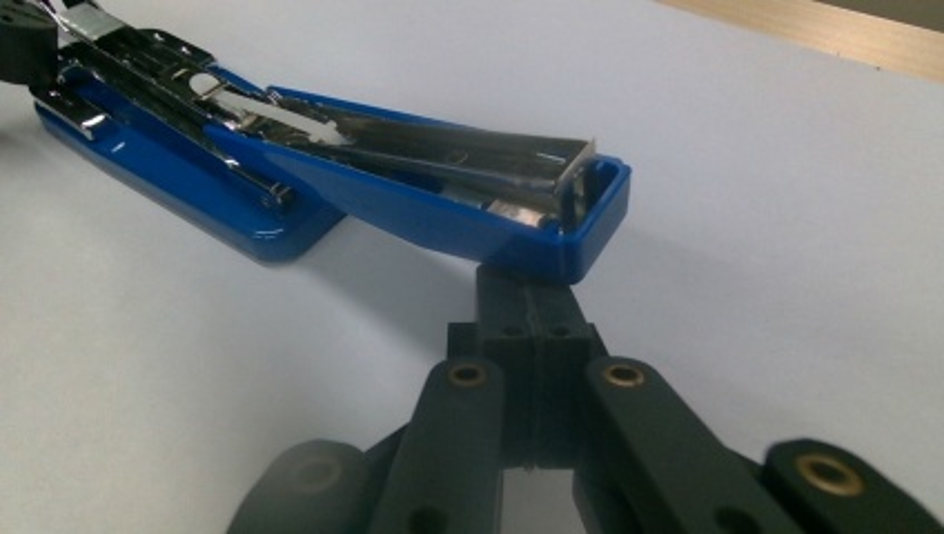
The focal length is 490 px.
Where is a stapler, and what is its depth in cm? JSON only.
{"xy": [270, 161], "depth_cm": 12.5}
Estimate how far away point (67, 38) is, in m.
0.17
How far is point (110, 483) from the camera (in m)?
0.11
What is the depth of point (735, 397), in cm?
11.9
